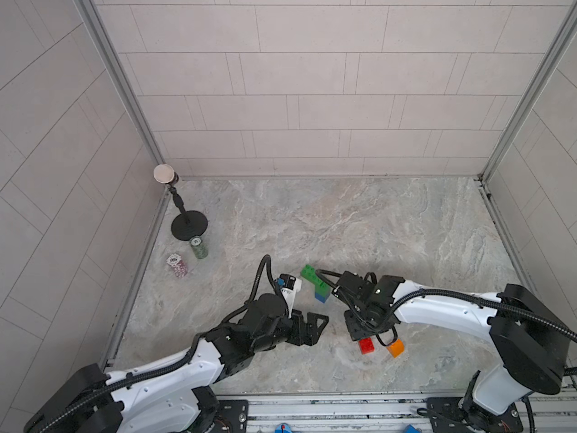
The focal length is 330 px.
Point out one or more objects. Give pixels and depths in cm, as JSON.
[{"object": "long red lego brick", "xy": [366, 346], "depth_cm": 82.1}, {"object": "long green lego brick", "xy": [307, 270], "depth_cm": 87.1}, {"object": "black microphone stand", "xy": [191, 225], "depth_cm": 106.0}, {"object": "orange square lego brick", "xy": [397, 348], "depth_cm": 82.6}, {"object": "pink white small cup", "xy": [179, 268], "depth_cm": 92.4}, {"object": "aluminium front rail frame", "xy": [390, 429], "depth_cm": 72.8}]
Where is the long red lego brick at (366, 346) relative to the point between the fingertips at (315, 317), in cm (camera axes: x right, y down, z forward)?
12.6, 7.7, 1.6
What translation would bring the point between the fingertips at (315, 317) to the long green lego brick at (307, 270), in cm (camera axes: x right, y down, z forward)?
-2.0, -10.0, 6.6
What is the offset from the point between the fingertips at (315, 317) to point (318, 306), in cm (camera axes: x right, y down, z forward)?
0.8, 0.3, 9.6
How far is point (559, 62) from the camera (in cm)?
89.2
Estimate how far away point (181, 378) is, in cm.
50.7
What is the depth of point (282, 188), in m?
1.18
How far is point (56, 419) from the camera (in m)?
0.39
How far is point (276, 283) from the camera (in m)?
0.72
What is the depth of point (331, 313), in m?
0.90
